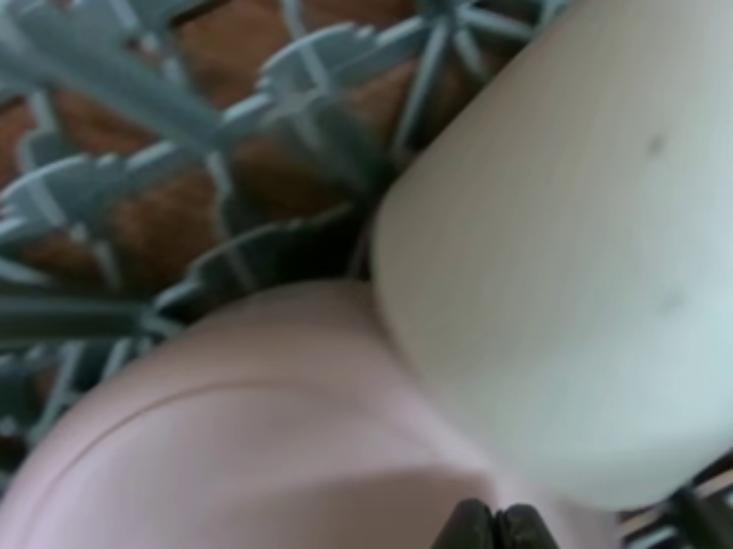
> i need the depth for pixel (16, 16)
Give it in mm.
approx. 133 mm
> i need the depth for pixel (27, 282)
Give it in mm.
approx. 211 mm
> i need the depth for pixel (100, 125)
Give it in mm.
approx. 219 mm
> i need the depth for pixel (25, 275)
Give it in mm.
approx. 216 mm
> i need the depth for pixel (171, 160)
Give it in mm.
approx. 211 mm
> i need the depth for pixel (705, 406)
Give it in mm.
approx. 95 mm
